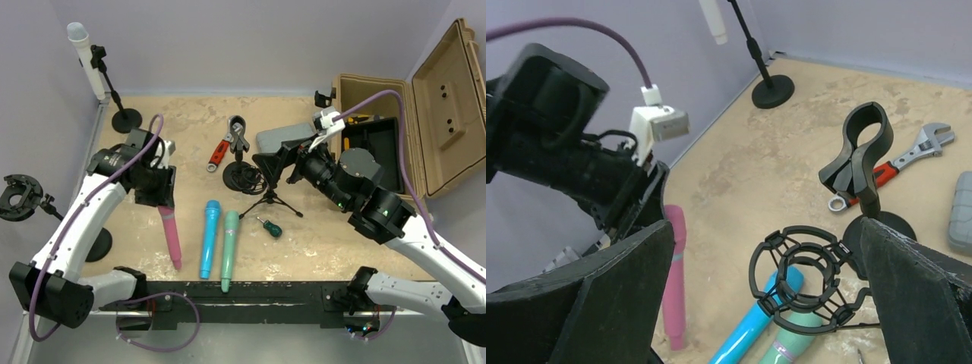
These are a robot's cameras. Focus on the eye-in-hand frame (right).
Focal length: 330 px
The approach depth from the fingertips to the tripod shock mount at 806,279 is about 6.6 inches.
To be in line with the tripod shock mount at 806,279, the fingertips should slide 2.5 inches right.
